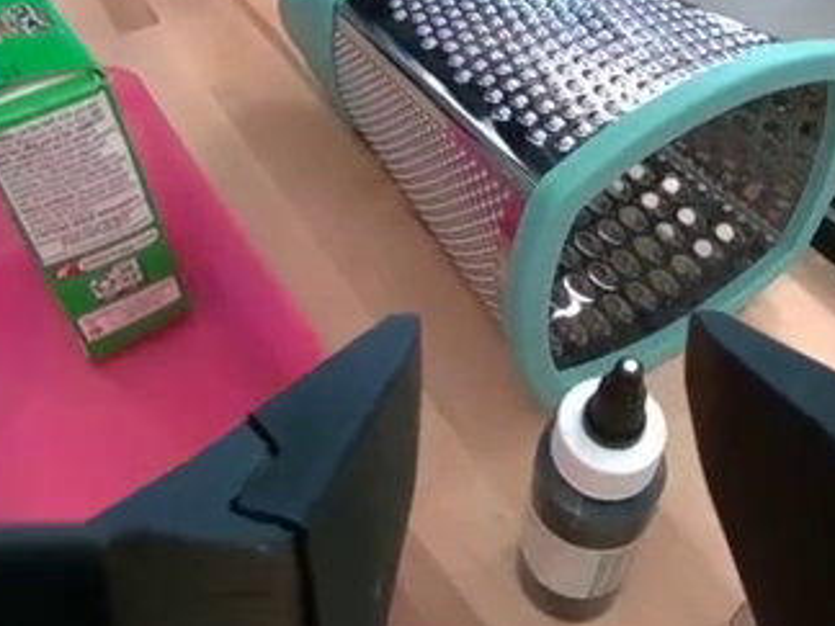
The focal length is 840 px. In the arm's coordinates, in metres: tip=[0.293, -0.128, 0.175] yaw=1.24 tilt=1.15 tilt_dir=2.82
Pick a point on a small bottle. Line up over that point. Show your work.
Small bottle: at (591, 503)
Spot straight below the gripper: below the image
Error right in the image ≈ 0.013 m
Error up in the image ≈ 0.032 m
Image right, in the arm's axes = (cos(yaw), sin(yaw)) = (cos(1.24), sin(1.24)) = (0.325, 0.946)
Image up, in the arm's axes = (-sin(yaw), cos(yaw)) = (-0.946, 0.325)
Move = error right · image right + error up · image up = 0.013 · (0.325, 0.946) + 0.032 · (-0.946, 0.325) = (-0.026, 0.023) m
Target = tip + move = (0.293, -0.128) + (-0.026, 0.023) = (0.267, -0.105) m
Length of the move = √((-0.026)² + 0.023²) = 0.035 m
Lined up before moving (within 0.02 m)? 0.035 ≥ 0.02, so no
